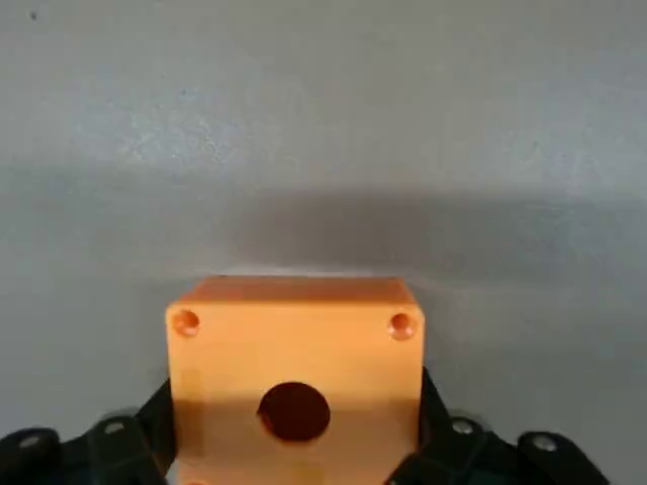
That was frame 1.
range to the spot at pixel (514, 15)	5.1 in.
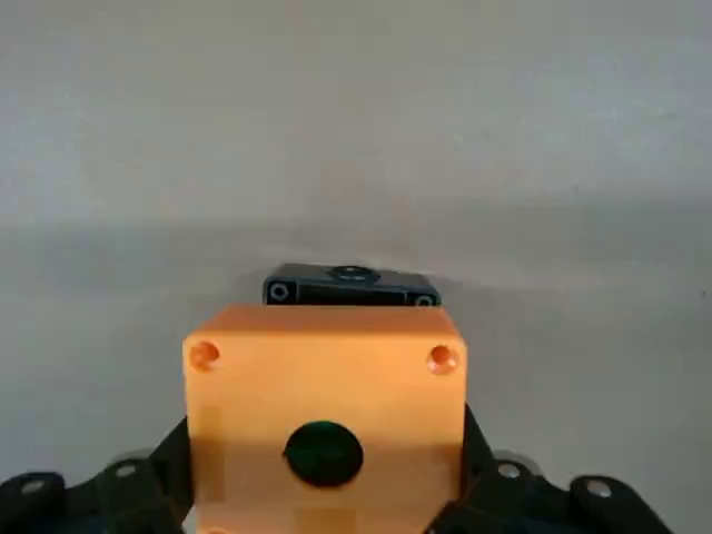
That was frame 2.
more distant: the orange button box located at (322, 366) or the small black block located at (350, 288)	The small black block.
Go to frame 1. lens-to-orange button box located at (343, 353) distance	4.4 in.
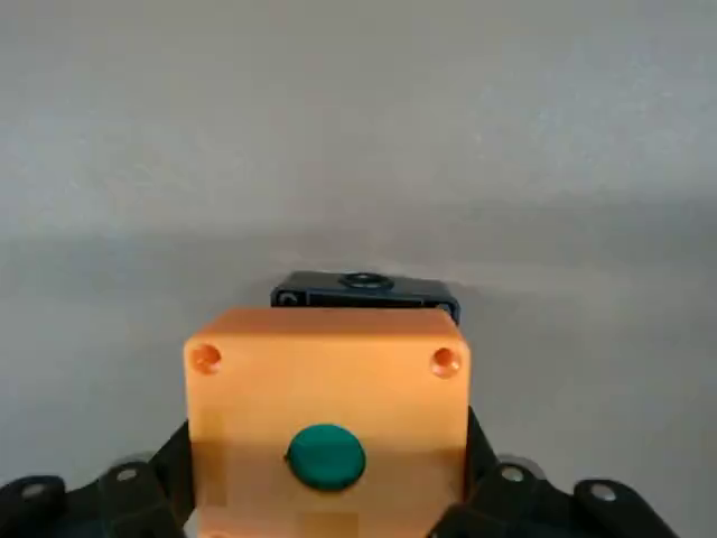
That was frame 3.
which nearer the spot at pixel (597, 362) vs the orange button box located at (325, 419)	The orange button box located at (325, 419).
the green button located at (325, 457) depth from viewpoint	4.6 in.
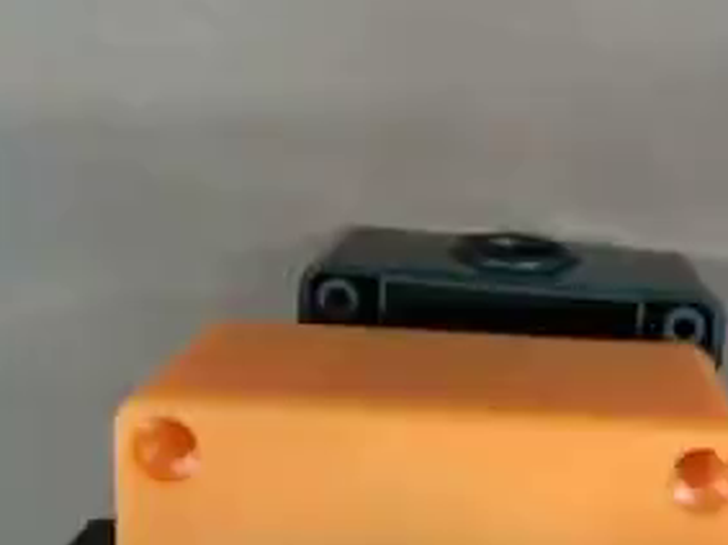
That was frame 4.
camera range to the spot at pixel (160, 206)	7.8 in.
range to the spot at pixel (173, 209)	7.8 in.
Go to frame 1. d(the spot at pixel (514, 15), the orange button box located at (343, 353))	4.8 in.
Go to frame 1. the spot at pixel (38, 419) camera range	6.2 in.
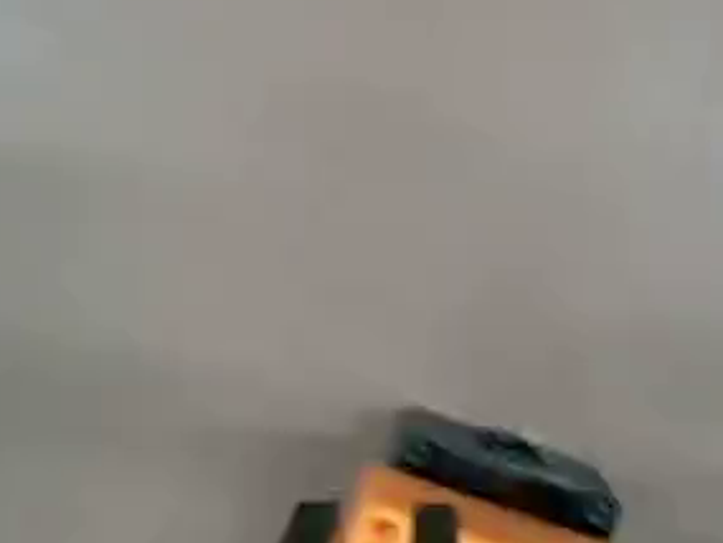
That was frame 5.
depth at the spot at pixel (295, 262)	13.0 in.
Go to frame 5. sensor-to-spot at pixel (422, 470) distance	12.1 in.
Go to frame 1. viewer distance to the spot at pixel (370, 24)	5.1 in.
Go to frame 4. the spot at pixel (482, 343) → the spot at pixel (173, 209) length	3.2 in.
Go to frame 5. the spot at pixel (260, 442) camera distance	13.3 in.
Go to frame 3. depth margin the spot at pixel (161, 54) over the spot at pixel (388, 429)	2.4 in.
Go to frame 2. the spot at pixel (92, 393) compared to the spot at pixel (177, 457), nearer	The spot at pixel (177, 457).
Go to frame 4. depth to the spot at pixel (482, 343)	5.5 in.
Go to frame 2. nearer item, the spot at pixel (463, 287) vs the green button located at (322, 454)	The green button located at (322, 454).
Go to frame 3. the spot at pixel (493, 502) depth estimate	3.5 in.
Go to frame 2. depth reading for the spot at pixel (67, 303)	8.0 in.
